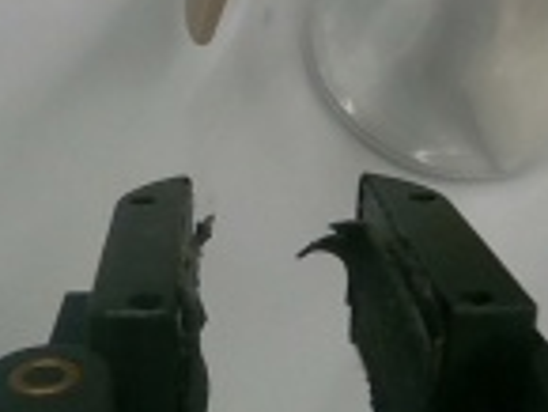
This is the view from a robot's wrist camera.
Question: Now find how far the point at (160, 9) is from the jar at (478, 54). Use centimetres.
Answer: That's roughly 8.4 cm.

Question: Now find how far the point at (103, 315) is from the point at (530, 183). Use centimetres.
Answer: That's roughly 15.7 cm.

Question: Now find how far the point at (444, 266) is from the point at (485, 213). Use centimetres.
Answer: That's roughly 12.4 cm.

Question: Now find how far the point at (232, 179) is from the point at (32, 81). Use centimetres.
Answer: That's roughly 5.4 cm.

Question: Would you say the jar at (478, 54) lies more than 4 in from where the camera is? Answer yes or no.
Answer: Yes

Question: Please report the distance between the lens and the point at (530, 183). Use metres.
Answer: 0.213 m or so.

